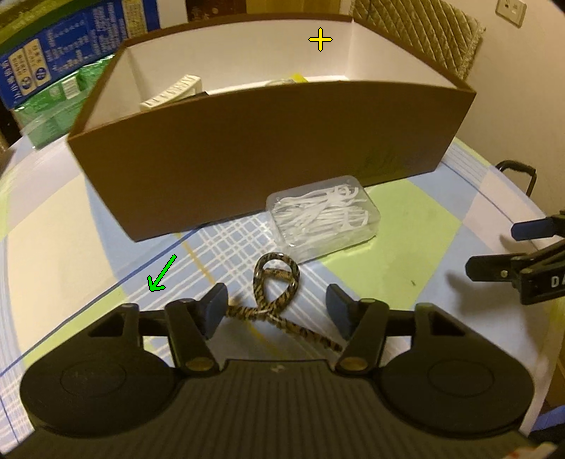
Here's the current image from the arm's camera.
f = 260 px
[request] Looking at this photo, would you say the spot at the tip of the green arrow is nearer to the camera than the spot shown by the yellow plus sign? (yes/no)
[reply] yes
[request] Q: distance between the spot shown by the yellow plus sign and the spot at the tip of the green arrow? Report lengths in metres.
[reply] 0.406
